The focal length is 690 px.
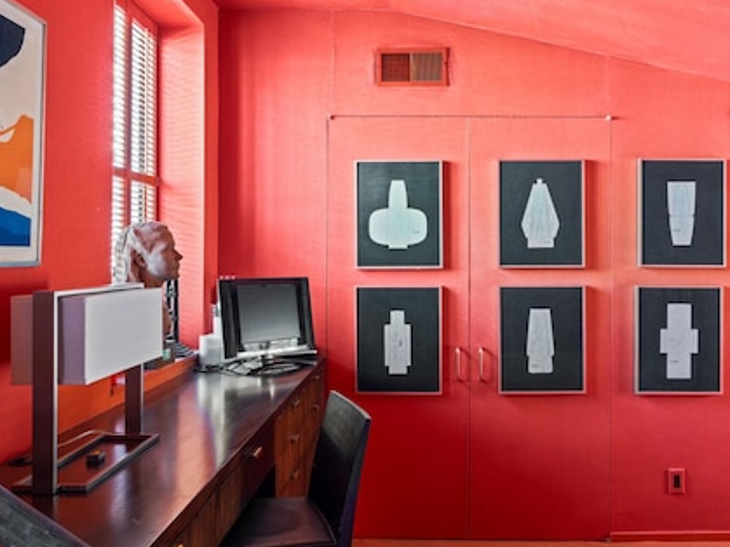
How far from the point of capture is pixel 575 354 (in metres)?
3.65

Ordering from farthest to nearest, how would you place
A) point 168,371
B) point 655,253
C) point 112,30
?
point 655,253, point 168,371, point 112,30

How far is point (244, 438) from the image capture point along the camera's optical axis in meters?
2.16

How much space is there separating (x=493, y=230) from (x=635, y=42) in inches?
46.9

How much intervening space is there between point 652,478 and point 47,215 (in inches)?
125

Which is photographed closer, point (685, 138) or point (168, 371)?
point (168, 371)

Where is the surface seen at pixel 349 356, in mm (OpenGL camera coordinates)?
(-80, -456, -3811)

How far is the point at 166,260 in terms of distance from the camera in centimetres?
274

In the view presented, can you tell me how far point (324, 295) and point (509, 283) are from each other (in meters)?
1.01

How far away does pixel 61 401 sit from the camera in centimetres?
220

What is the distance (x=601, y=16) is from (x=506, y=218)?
111 cm

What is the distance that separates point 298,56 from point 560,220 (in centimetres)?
169

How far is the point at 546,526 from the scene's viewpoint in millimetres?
3669

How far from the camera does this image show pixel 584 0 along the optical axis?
9.82 ft

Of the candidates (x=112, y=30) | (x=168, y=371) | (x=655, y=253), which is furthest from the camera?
(x=655, y=253)

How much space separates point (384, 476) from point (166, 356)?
142 cm

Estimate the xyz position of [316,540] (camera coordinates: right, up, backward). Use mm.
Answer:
(-141, -795, -2069)

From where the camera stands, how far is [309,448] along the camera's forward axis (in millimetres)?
3339

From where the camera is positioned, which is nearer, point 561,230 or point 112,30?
point 112,30

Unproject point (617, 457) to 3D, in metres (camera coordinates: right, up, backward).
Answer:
(1.38, -1.01, -3.65)

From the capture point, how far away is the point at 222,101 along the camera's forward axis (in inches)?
152

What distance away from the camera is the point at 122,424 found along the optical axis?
2.35 meters
